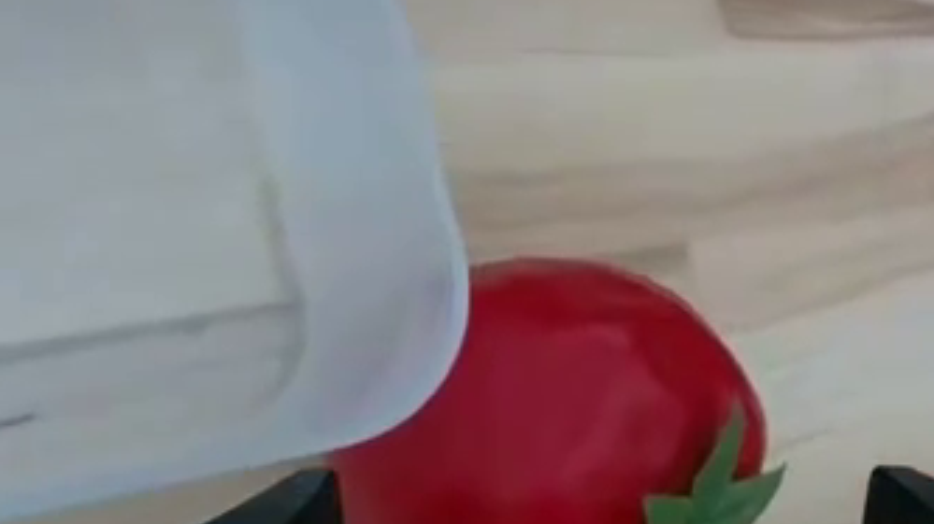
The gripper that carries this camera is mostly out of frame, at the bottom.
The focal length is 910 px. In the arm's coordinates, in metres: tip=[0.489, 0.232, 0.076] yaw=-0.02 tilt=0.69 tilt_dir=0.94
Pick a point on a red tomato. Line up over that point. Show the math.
Red tomato: pixel (556, 474)
Going straight down, the gripper lands at: (569, 518)
Offset right in the picture ≈ -0.002 m
Offset up in the picture ≈ 0.005 m
Picture right, in the arm's axes = (cos(yaw), sin(yaw)) = (cos(-0.02), sin(-0.02)) = (1.000, -0.020)
Picture up, in the arm's axes = (-sin(yaw), cos(yaw)) = (0.020, 1.000)
Move = offset right * picture right + offset up * picture up = -0.002 * (1.000, -0.020) + 0.005 * (0.020, 1.000) = (-0.002, 0.005) m
Goal = tip + move = (0.489, 0.232) + (-0.002, 0.005) = (0.487, 0.237) m
Length of the move = sqrt((-0.002)^2 + 0.005^2) = 0.005 m
Lined up before the move (within 0.02 m)? 0.005 < 0.02, so yes
